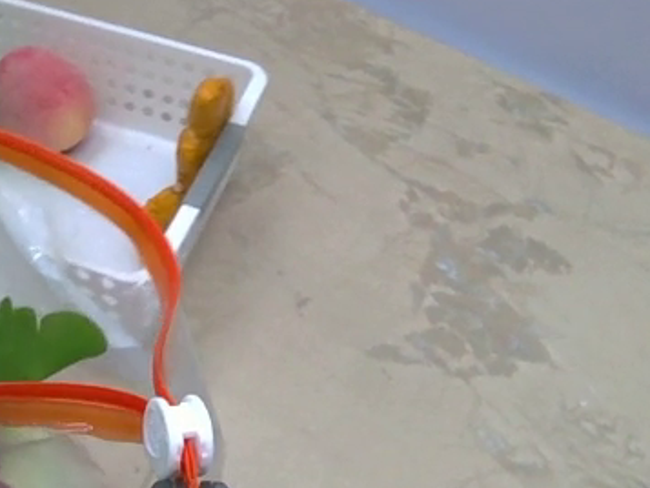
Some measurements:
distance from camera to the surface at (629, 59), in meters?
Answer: 0.698 meters
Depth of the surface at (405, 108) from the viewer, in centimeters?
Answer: 67.8 centimeters
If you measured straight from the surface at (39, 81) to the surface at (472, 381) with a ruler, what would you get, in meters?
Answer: 0.349 meters
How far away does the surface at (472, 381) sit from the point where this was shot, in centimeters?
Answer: 50.1 centimeters
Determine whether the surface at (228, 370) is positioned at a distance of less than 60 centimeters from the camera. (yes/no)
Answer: yes
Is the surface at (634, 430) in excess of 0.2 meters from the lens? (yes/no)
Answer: yes
